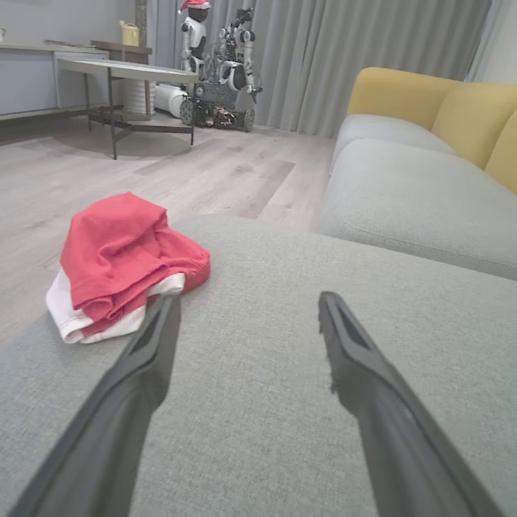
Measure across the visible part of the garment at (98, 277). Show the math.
True size ≈ 15.5 cm
Opposite edges: (49, 313), (170, 227)
Size in the image = √((170 − 49)² + (313 − 227)²) = 148 px
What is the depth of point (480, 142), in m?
1.542
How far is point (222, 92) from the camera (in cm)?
314.9
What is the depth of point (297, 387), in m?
0.266
